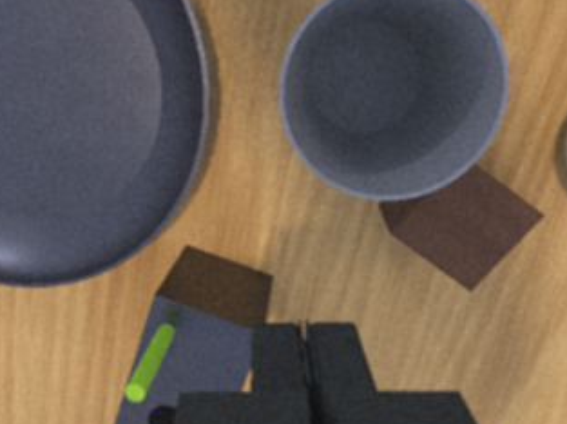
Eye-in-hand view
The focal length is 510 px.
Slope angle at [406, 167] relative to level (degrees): 86 deg
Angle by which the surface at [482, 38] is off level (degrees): 88 deg
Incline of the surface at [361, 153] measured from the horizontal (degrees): 83 deg
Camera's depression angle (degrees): 72 deg
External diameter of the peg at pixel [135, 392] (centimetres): 0.6 cm
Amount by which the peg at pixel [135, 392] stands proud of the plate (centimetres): 3.3 cm
